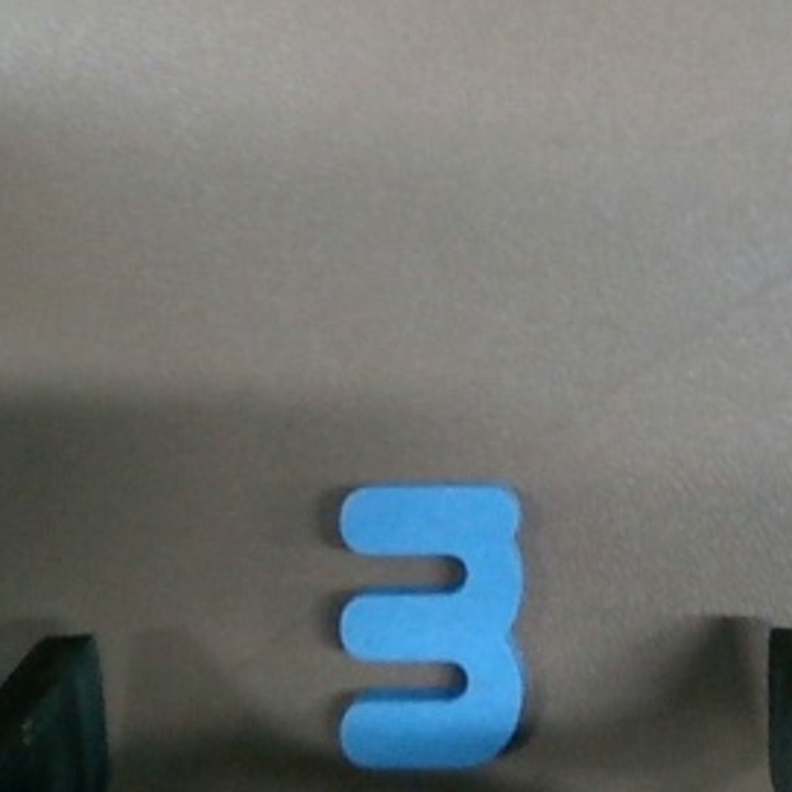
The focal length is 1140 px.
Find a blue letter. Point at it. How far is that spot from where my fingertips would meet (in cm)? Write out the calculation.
Where the fingertips would meet: pixel (437, 647), depth ≈ 16.4 cm
Blue letter: pixel (398, 729), depth ≈ 15.3 cm
Forward = object depth - fingertip depth = 15.3 - 16.4 = -1.1 cm
Right of the fingertips ≈ -0.5 cm
Down from the fingertips ≈ 0.7 cm
Distance = sqrt(forward^2 + right^2 + down^2) = sqrt((-1.1)^2 + (-0.5)^2 + 0.7^2) = 1.4 cm
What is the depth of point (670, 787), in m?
0.15
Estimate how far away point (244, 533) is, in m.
0.16
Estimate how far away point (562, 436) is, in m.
0.16
